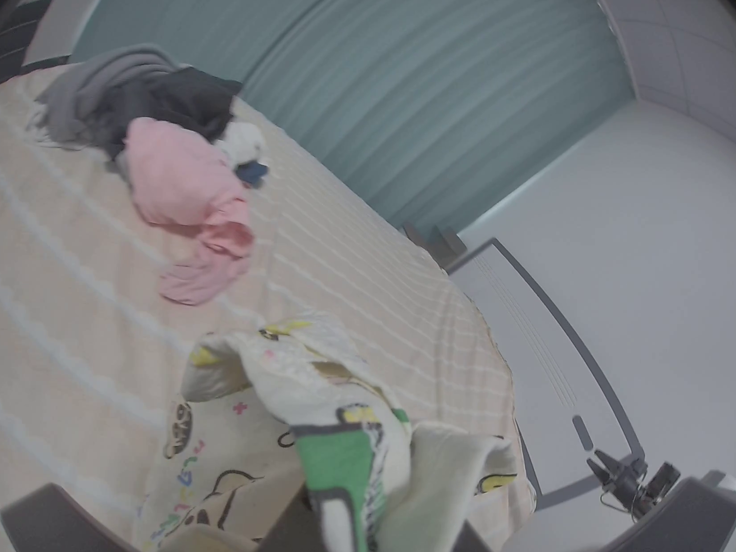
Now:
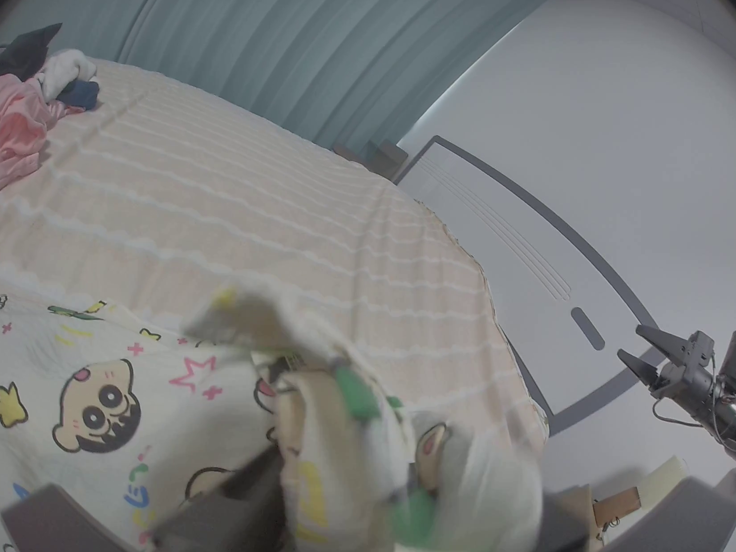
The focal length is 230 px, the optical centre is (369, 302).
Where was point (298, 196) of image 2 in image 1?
[402, 309]
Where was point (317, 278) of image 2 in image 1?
[421, 387]
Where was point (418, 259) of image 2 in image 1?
[470, 367]
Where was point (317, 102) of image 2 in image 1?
[402, 186]
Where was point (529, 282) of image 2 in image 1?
[545, 388]
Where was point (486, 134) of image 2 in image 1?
[537, 249]
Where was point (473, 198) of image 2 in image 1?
[516, 306]
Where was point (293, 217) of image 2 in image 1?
[404, 333]
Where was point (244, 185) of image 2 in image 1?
[377, 304]
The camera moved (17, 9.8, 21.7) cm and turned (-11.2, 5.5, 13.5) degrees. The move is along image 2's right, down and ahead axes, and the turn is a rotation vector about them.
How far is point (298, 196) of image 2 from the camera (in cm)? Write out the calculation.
In image 1: (402, 309)
Lens distortion: too large to triangulate
Depth ≈ 45.3 cm
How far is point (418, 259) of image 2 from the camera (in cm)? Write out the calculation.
In image 1: (470, 367)
Lens distortion: too large to triangulate
Depth ≈ 53.2 cm
